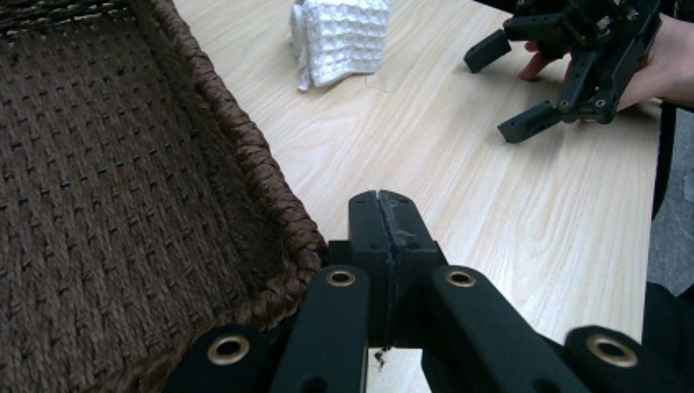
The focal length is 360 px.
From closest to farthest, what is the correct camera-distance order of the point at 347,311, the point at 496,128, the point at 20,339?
the point at 347,311 < the point at 20,339 < the point at 496,128

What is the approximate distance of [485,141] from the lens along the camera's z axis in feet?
0.966

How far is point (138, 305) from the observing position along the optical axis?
0.634ft

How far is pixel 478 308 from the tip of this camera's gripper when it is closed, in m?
0.054

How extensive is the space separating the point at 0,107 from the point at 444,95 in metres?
0.357

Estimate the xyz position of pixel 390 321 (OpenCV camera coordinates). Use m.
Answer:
(0.010, 0.030, 0.084)

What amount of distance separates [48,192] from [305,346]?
0.845 feet

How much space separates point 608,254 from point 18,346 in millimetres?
347

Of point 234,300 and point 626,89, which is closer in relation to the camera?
point 234,300

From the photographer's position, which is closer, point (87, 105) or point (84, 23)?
point (87, 105)

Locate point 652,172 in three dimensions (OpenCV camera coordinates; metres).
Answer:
(0.248, -0.020, 0.286)

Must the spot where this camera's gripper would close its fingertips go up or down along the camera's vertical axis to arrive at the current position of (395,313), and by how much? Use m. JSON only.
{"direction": "down", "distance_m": 0.020}

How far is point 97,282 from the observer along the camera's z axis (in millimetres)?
198

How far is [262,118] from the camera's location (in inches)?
11.44

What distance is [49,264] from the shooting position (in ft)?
0.660

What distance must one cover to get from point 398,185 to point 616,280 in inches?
6.01

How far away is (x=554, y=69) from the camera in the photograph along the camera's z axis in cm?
36.4

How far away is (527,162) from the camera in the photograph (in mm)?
283

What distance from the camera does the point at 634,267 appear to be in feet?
0.765

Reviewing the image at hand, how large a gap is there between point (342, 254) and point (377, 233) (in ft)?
0.035

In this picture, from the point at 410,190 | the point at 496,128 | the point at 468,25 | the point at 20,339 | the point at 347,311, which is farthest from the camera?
the point at 468,25

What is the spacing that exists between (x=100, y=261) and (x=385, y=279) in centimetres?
19.6

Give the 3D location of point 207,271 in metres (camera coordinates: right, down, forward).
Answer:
(-0.082, 0.043, 0.208)

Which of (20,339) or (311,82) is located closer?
(20,339)

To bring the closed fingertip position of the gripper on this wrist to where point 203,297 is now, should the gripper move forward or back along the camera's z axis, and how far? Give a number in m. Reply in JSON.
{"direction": "forward", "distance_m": 0.086}

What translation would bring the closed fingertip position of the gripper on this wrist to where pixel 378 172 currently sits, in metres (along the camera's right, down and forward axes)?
(0.014, -0.025, 0.153)

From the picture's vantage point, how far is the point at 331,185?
0.255 metres
